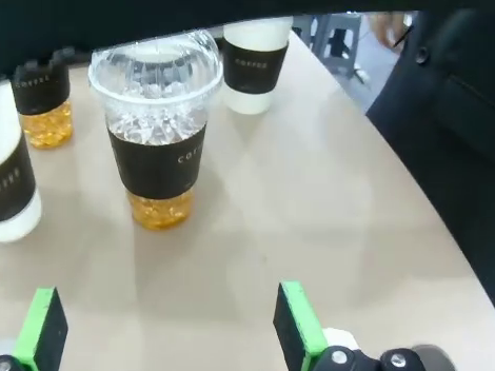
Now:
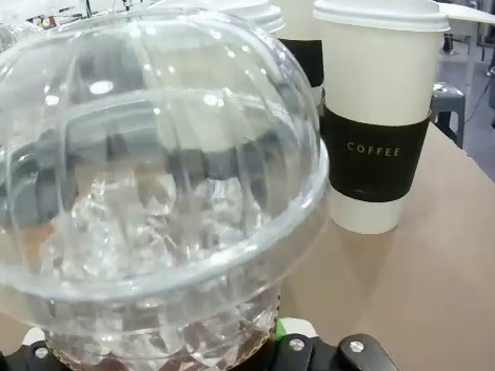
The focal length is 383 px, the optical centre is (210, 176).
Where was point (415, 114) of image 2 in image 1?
[276, 44]
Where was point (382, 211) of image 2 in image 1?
[257, 100]
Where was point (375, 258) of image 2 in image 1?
[252, 127]
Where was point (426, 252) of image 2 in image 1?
[284, 125]
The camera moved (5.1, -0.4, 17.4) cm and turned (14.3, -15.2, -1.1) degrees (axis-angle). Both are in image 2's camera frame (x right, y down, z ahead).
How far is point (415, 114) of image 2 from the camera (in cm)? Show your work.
Match in image 1: (276, 44)
Lens distortion: too large to triangulate
Depth by eye ≈ 21.2 cm
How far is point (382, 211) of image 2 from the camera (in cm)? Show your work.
Match in image 1: (257, 100)
Lens distortion: too large to triangulate
Depth by eye ≈ 25.6 cm
